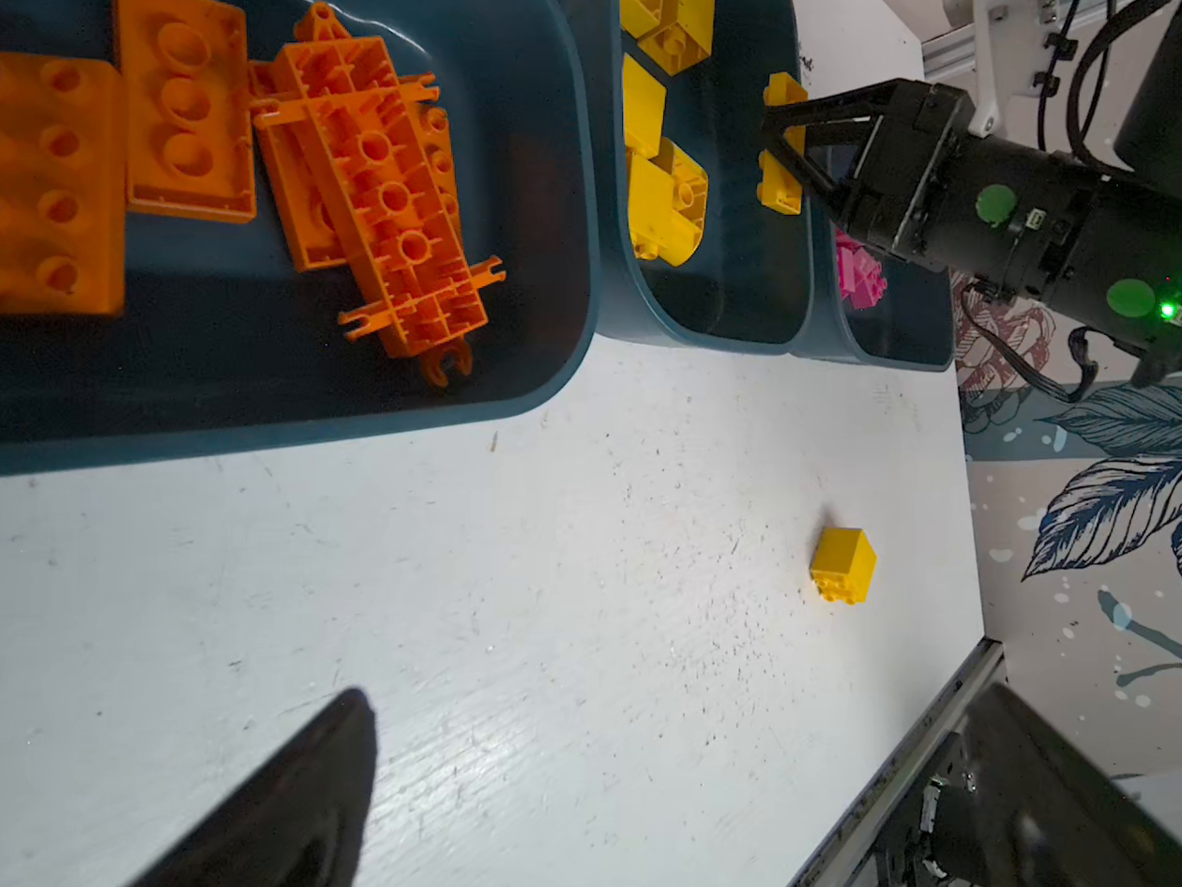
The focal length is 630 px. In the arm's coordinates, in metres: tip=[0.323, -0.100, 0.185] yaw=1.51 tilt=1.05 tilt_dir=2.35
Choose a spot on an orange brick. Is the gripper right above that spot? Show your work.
Orange brick: at (39, 111)
Spot straight below the gripper: (256, 611)
Offset right in the picture ≈ -0.073 m
Offset up in the picture ≈ 0.122 m
Picture right, in the arm's axes = (cos(yaw), sin(yaw)) = (cos(1.51), sin(1.51)) = (0.061, 0.998)
Picture up, in the arm's axes = (-sin(yaw), cos(yaw)) = (-0.998, 0.061)
Move = offset right · picture right + offset up · picture up = -0.073 · (0.061, 0.998) + 0.122 · (-0.998, 0.061) = (-0.126, -0.065) m
Goal = tip + move = (0.323, -0.100) + (-0.126, -0.065) = (0.197, -0.165) m
Distance to move = √((-0.126)² + (-0.065)²) = 0.142 m
Lined up (within 0.02 m)? 0.142 ≥ 0.02, so no
